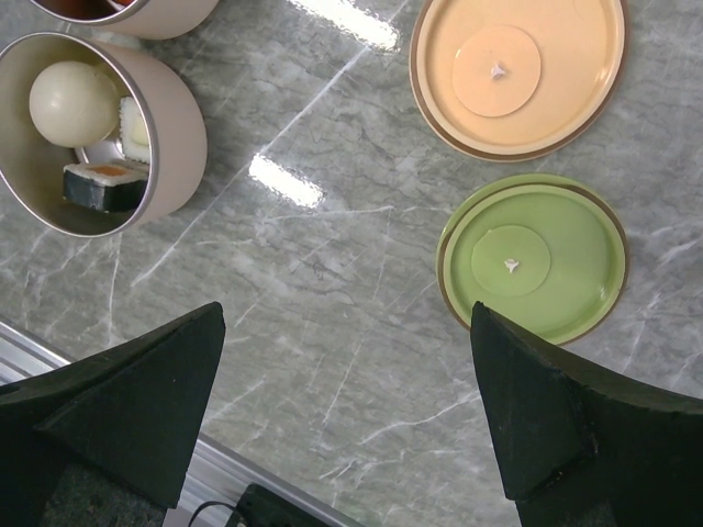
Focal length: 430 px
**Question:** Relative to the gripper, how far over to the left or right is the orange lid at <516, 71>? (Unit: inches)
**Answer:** 4 in to the right

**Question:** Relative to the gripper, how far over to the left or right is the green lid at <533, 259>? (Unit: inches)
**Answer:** 4 in to the right

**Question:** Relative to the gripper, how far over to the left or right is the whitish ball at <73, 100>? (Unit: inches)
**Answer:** 7 in to the left

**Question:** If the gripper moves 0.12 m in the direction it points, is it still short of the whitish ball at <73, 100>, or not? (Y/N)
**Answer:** Y

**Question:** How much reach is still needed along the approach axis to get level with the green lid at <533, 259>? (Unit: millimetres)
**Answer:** Around 89 mm

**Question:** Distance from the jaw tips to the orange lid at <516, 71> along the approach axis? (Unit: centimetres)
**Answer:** Around 15 cm

